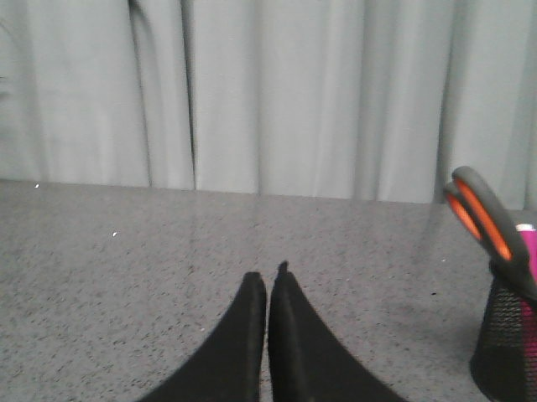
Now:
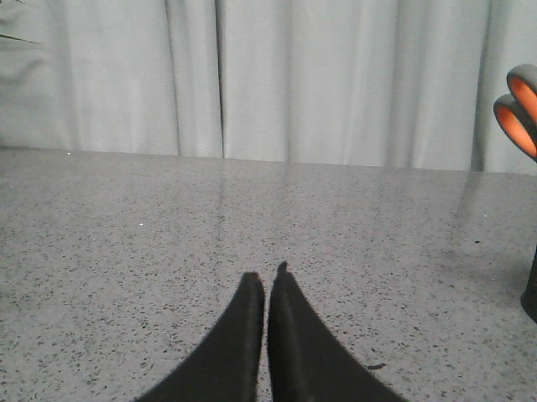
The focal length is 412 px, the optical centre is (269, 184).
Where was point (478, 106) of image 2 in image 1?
[441, 142]
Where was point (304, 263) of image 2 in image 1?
hidden
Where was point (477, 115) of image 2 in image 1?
[439, 150]
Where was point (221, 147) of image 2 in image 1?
[192, 178]
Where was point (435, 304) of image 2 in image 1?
[390, 372]
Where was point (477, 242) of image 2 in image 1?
[433, 294]
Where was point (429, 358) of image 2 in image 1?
out of view
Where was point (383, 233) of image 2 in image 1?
[347, 284]
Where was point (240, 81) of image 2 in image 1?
[211, 116]
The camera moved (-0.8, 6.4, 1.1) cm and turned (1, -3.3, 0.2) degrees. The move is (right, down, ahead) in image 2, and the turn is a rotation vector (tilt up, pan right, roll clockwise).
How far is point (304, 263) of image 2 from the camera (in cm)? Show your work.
Match in image 1: hidden, so can't triangulate
Depth by eye ≈ 35.4 cm
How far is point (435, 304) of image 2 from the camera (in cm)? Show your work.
Match in image 1: (390, 372)
Lens distortion: small
Corrected for the turn = (390, 372) rotated by (-1, 3.3, -0.2) degrees = (418, 384)
Parallax in y = 384 − 304 = 80 px
Pixels from centre = 384 − 184 = 200 px
Depth = (focal length × move down − pixels from centre × move ahead) / parallax = (412 × 6.4 − 200 × 1.1) / 80 = (2636.8 − 220) / 80 = 2416.8 / 80 = 30.2 cm
